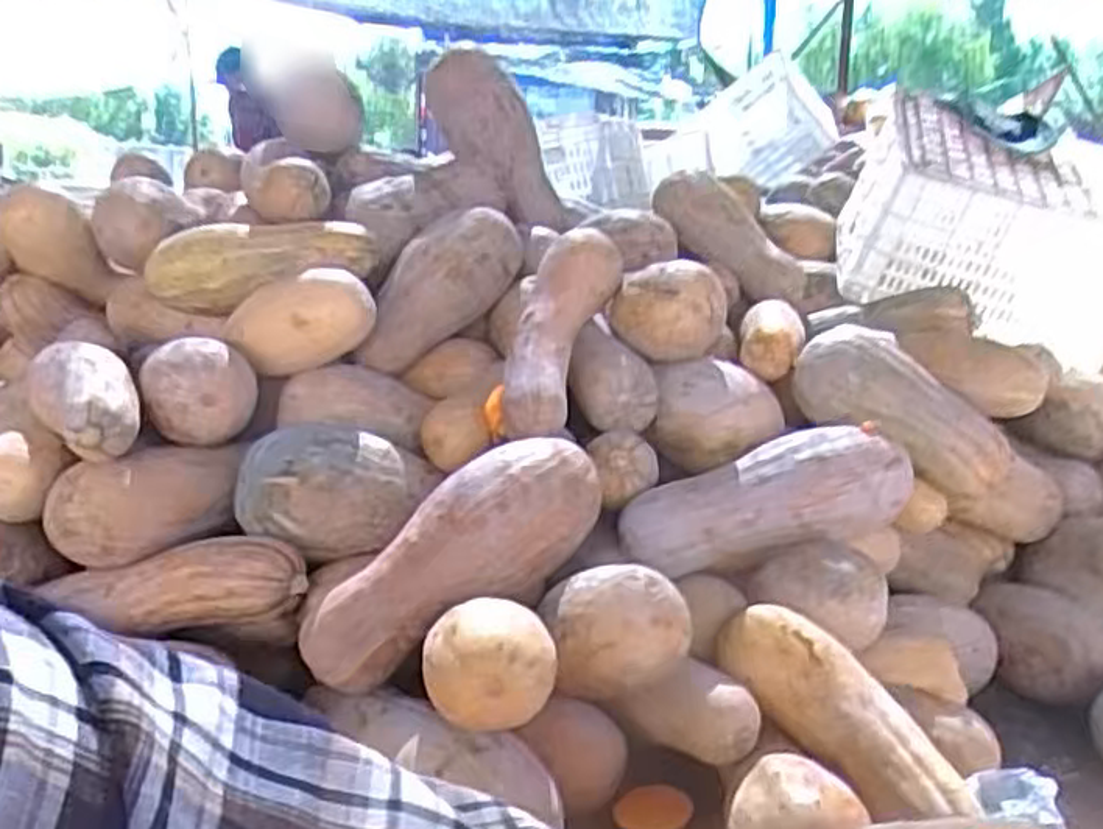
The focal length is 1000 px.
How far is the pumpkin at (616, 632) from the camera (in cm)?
125.0
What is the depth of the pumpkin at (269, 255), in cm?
155.4
